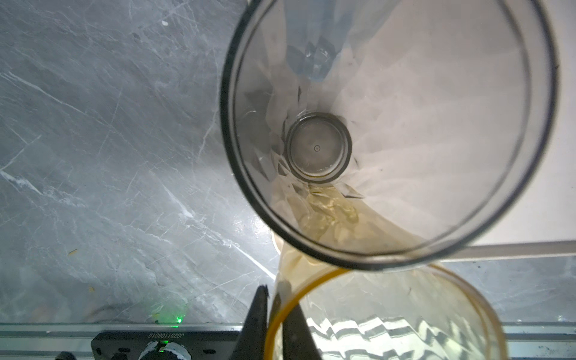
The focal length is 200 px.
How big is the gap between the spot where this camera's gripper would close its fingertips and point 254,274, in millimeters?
147

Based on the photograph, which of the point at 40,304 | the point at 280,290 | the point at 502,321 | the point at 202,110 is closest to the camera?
the point at 280,290

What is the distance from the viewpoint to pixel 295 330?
66 mm

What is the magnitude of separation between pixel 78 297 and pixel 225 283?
195 millimetres

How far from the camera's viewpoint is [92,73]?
198 millimetres

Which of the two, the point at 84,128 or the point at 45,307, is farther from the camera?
the point at 45,307

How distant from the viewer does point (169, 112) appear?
7.90 inches

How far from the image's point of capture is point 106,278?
247mm

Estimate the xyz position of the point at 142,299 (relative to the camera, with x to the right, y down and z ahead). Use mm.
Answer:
(-165, 136, 249)

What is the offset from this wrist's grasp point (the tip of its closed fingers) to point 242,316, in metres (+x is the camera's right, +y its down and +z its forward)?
(-0.040, 0.101, 0.150)

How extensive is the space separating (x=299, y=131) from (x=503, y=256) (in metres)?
0.237

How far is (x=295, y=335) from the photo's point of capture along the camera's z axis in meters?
0.064

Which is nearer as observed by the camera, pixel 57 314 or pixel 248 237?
pixel 248 237

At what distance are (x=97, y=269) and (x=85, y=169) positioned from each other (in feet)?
0.380

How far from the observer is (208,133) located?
0.202 metres

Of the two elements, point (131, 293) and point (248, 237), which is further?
point (131, 293)

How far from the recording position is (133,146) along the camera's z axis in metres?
0.210

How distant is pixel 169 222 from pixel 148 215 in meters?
0.024

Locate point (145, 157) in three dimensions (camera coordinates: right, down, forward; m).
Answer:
(-0.137, -0.024, 0.212)

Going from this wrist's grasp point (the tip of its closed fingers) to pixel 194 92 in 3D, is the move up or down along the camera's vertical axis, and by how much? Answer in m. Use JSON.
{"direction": "up", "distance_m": 0.132}

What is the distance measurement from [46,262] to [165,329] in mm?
166

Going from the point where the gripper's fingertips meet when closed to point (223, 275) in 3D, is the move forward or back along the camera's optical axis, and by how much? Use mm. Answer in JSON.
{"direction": "forward", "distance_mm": 140}

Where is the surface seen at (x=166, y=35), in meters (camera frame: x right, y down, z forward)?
(-0.101, -0.127, 0.187)

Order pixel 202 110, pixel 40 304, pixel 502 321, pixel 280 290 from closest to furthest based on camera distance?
1. pixel 280 290
2. pixel 202 110
3. pixel 502 321
4. pixel 40 304

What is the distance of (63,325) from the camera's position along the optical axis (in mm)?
265

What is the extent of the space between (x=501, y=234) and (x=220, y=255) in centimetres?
29.0

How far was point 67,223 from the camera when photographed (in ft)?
0.771
